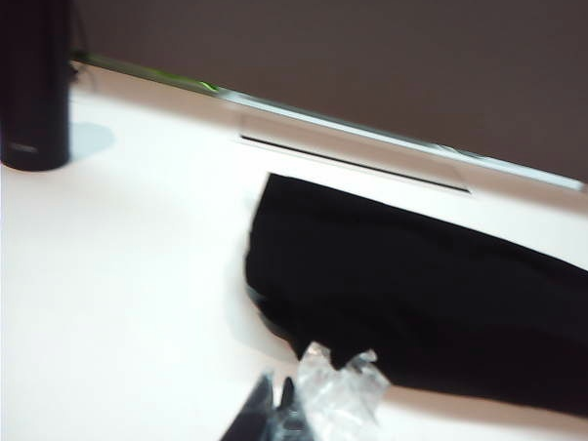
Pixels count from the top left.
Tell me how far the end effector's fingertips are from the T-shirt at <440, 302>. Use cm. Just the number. 35.5
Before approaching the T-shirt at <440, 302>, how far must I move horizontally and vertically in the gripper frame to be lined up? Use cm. 12.1 to the right, then 19.9 down
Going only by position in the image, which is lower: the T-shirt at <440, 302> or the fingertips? the fingertips
